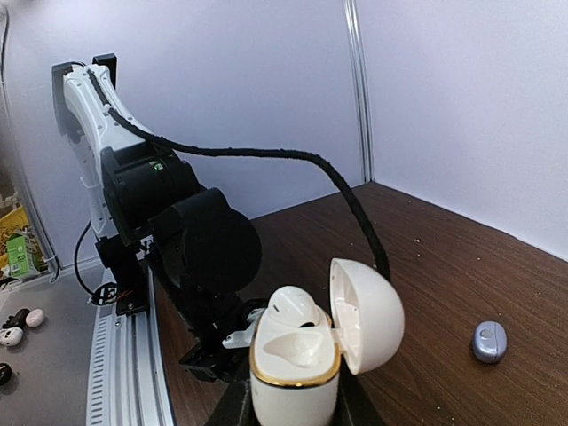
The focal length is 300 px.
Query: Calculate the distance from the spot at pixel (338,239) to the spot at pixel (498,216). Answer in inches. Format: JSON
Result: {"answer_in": 15.3}
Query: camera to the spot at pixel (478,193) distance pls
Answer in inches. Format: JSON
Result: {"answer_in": 24.5}
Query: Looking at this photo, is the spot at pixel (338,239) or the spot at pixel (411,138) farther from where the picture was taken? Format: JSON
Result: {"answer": "spot at pixel (411,138)"}
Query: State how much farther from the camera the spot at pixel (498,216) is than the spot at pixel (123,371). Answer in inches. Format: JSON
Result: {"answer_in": 9.0}
